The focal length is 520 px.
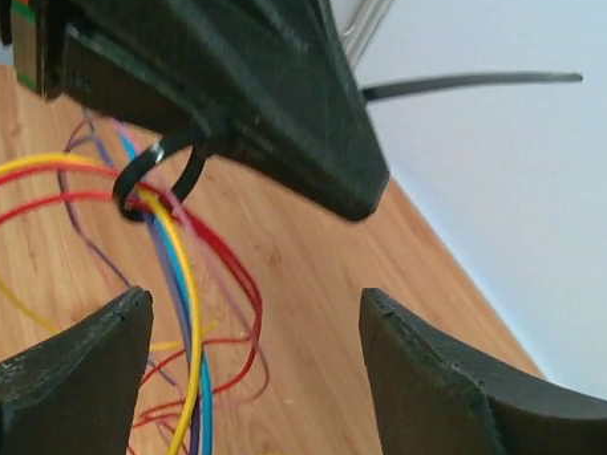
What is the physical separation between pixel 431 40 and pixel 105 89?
0.640 metres

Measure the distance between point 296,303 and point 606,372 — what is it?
1.040 ft

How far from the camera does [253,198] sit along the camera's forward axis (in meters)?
0.543

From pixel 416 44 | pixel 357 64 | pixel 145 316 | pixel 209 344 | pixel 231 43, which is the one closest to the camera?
pixel 231 43

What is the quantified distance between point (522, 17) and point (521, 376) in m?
0.591

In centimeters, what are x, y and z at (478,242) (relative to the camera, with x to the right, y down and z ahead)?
(20.7, 1.8, 63.3)

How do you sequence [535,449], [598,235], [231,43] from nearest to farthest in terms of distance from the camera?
[535,449] < [231,43] < [598,235]

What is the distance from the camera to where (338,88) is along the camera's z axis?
0.373 ft

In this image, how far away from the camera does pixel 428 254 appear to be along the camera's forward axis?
612 millimetres

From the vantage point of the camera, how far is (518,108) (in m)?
0.591

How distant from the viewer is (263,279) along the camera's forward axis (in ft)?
1.539

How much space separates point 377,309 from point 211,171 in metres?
0.434

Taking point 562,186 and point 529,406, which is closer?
point 529,406

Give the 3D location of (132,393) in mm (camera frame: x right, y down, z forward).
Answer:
(-42, 41, 124)

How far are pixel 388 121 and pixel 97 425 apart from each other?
0.693 m

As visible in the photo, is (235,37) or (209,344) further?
(209,344)

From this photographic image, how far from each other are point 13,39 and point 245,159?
6.4 centimetres

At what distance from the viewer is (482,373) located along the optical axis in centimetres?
8.9

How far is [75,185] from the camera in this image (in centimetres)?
44.7

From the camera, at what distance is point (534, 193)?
1.900 feet

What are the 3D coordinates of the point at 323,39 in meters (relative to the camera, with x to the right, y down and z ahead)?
(0.004, -0.043, 0.118)

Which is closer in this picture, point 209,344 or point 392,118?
point 209,344

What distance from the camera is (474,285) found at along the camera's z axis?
0.607 m
